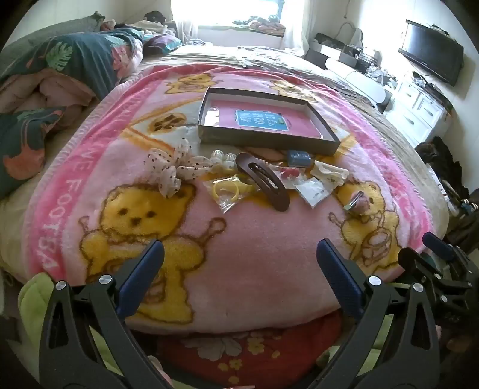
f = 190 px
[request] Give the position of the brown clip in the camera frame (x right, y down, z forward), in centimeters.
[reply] (1.4, -3.9, 27.7)
